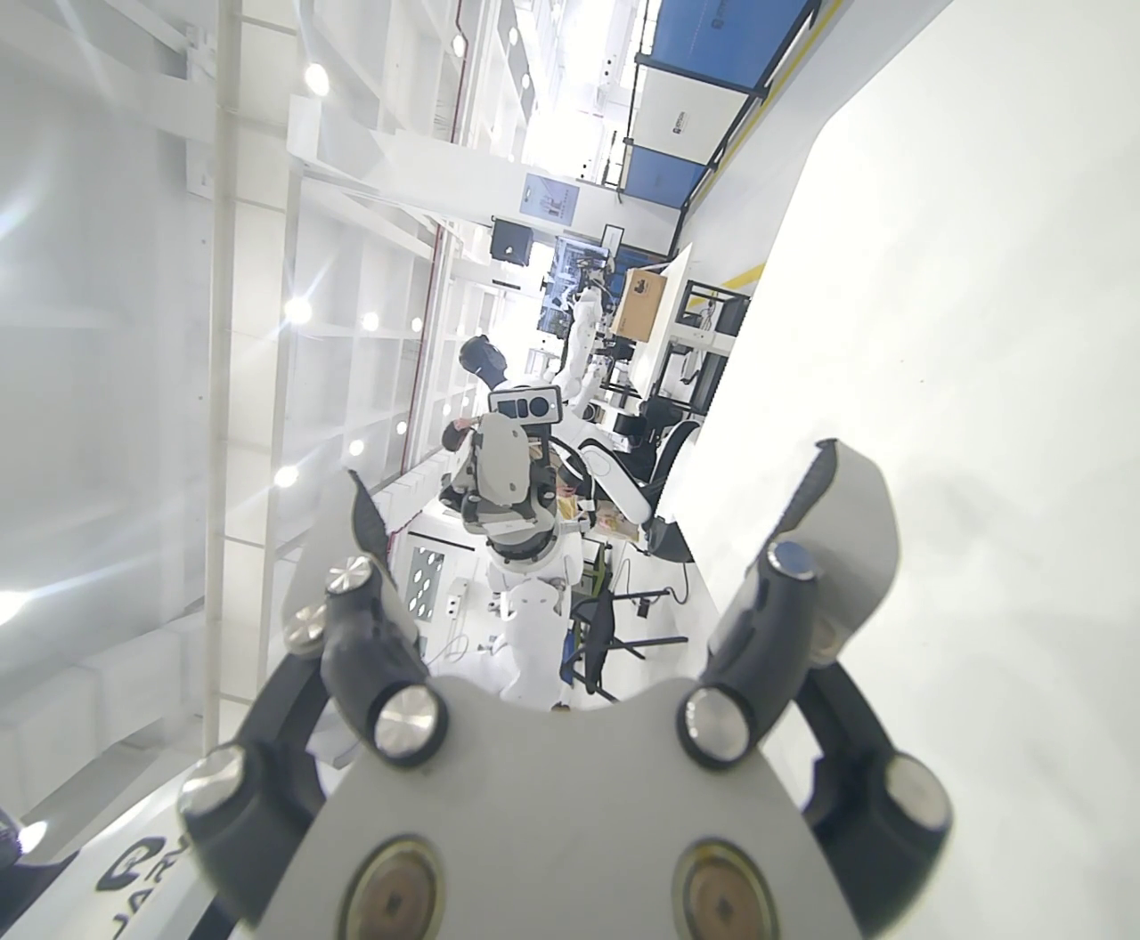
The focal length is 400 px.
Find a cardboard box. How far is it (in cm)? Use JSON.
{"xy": [643, 292], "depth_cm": 175.7}
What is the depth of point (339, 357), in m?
4.195
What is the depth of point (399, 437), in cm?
546.8
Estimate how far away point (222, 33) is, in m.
2.634
